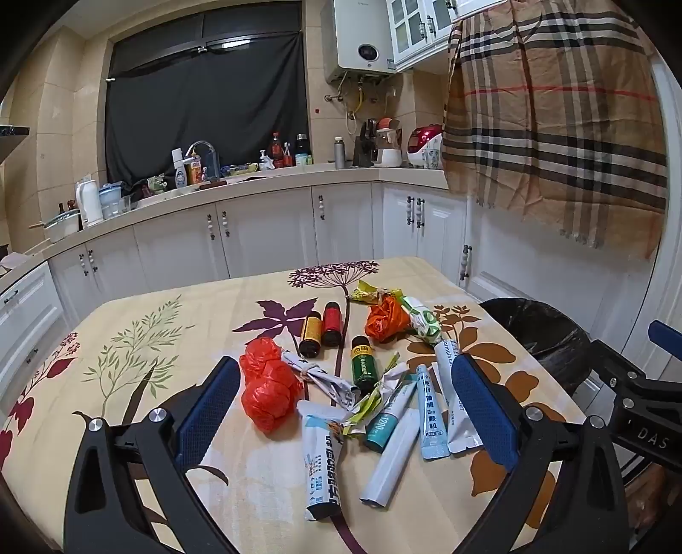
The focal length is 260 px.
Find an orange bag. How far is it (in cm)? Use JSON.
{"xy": [387, 318], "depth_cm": 27.7}
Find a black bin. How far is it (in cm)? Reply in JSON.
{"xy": [548, 333], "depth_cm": 42.5}
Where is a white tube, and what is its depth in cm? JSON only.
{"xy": [380, 487], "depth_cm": 13.3}
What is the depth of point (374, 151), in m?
1.330
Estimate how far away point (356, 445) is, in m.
0.176
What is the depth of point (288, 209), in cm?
111.1
